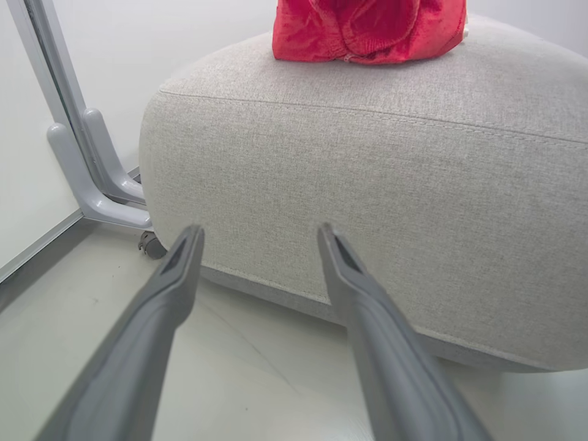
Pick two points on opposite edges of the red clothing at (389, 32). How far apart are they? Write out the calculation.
Real size: about 17.6 cm
Opposite edges: (273, 32), (463, 32)
Size in pixels = 463 - 273 = 190 px
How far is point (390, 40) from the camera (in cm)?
25.1
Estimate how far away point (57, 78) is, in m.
0.482
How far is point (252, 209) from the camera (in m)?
0.308
